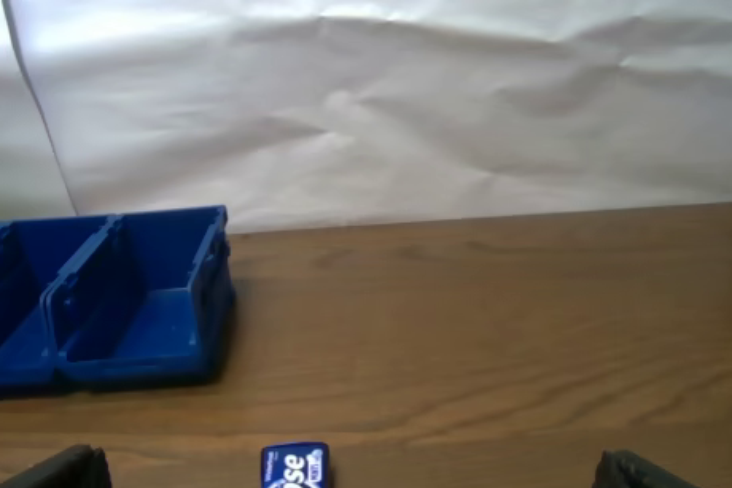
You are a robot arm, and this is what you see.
In the direction the fingers point, how far is the tray at [145, 318] ahead of the jaws? No need to be exact.
Answer: around 278 mm
Where is the tray at [145, 318] left-right relative to the gripper fingers, and how far? No need to be exact.
Answer: left: 203 mm
